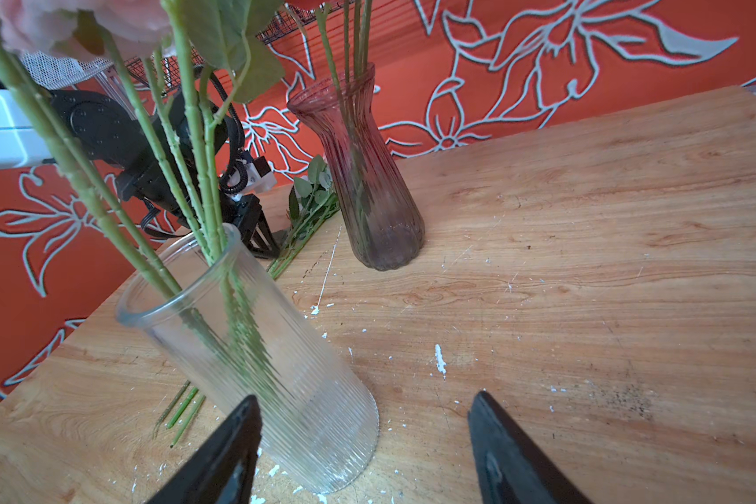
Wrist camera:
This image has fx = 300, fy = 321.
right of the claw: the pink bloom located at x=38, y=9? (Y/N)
N.
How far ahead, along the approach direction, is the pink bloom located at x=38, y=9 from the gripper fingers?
6.0 centimetres.
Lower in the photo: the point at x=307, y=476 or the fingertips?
The point at x=307, y=476.
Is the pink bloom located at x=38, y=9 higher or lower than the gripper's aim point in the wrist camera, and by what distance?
10.7 centimetres up.
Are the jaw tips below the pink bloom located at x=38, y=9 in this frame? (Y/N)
Y.
